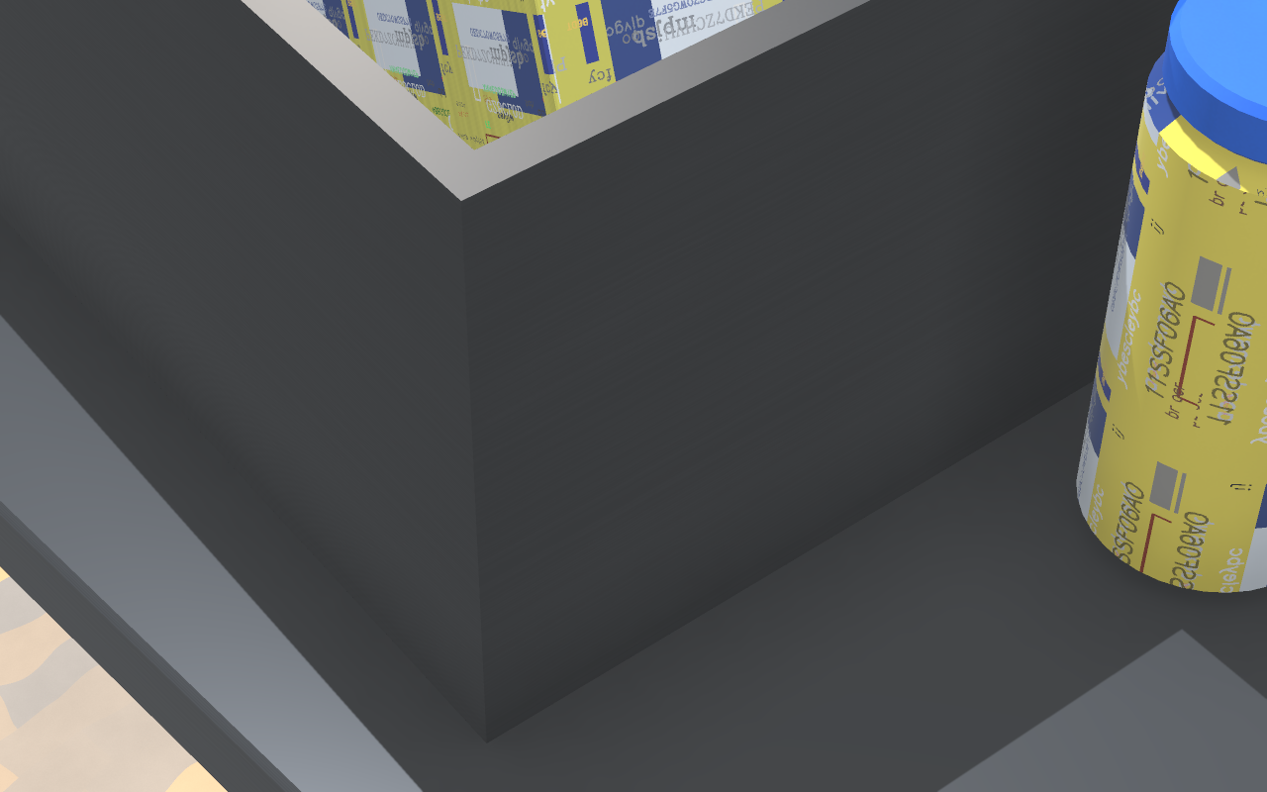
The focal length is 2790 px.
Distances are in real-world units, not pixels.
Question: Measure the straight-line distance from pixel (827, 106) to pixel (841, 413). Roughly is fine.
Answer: Best guess: 10 centimetres.

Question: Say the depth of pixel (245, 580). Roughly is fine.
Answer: The camera is 69 centimetres from pixel (245, 580).

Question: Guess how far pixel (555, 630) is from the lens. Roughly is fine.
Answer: Pixel (555, 630) sits about 65 centimetres away.

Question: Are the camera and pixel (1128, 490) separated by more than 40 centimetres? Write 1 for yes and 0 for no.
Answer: 1

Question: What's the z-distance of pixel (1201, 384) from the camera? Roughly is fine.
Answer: Somewhere near 64 centimetres.

